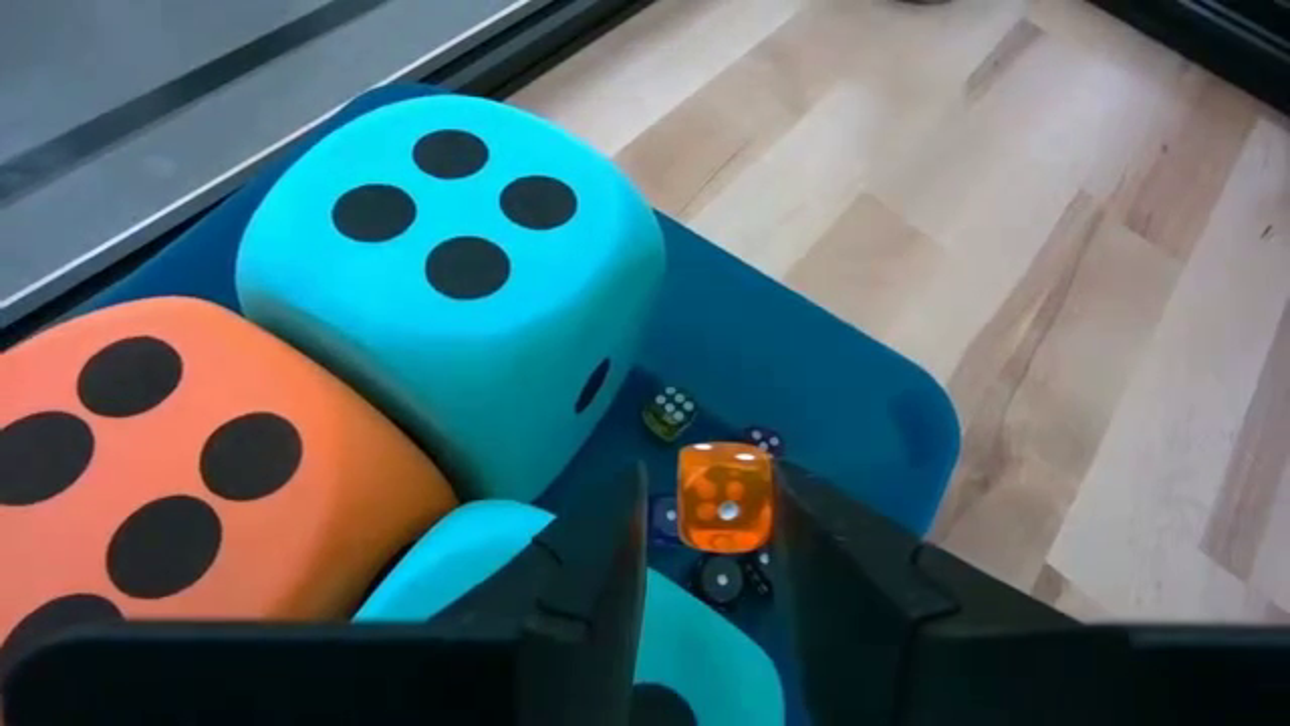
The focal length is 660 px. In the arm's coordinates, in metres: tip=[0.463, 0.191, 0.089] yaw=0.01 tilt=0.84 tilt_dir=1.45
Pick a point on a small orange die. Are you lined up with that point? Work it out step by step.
Small orange die: at (724, 497)
Where the gripper would land if it went straight down: (711, 482)
Gap right in the image ~ 0.002 m
Gap up in the image ~ -0.003 m
Image right, in the arm's axes = (cos(yaw), sin(yaw)) = (cos(0.01), sin(0.01)) = (1.000, 0.010)
Image up, in the arm's axes = (-sin(yaw), cos(yaw)) = (-0.010, 1.000)
Move = gap right * image right + gap up * image up = 0.002 * (1.000, 0.010) + (-0.003) * (-0.010, 1.000) = (0.002, -0.003) m
Goal = tip + move = (0.463, 0.191) + (0.002, -0.003) = (0.465, 0.188) m
Distance to move = sqrt(0.002**2 + (-0.003)**2) = 0.004 m
Lined up (within 0.02 m)? 0.004 < 0.02, so yes
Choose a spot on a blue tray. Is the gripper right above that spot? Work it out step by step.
Blue tray: at (867, 394)
Where the gripper would land if it went straight down: (711, 482)
Gap right in the image ~ 0.056 m
Gap up in the image ~ 0.042 m
Image right, in the arm's axes = (cos(yaw), sin(yaw)) = (cos(0.01), sin(0.01)) = (1.000, 0.010)
Image up, in the arm's axes = (-sin(yaw), cos(yaw)) = (-0.010, 1.000)
Move = gap right * image right + gap up * image up = 0.056 * (1.000, 0.010) + 0.042 * (-0.010, 1.000) = (0.056, 0.043) m
Goal = tip + move = (0.463, 0.191) + (0.056, 0.043) = (0.519, 0.234) m
Distance to move = sqrt(0.056**2 + 0.043**2) = 0.071 m
Lined up (within 0.02 m)? 0.071 >= 0.02, so no
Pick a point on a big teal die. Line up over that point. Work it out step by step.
Big teal die: at (454, 273)
Where the gripper would land if it went straight down: (711, 482)
Gap right in the image ~ -0.050 m
Gap up in the image ~ 0.046 m
Image right, in the arm's axes = (cos(yaw), sin(yaw)) = (cos(0.01), sin(0.01)) = (1.000, 0.010)
Image up, in the arm's axes = (-sin(yaw), cos(yaw)) = (-0.010, 1.000)
Move = gap right * image right + gap up * image up = -0.050 * (1.000, 0.010) + 0.046 * (-0.010, 1.000) = (-0.050, 0.045) m
Goal = tip + move = (0.463, 0.191) + (-0.050, 0.045) = (0.413, 0.236) m
Distance to move = sqrt((-0.050)**2 + 0.045**2) = 0.067 m
Already lined up (within 0.02 m)? 0.067 >= 0.02, so no
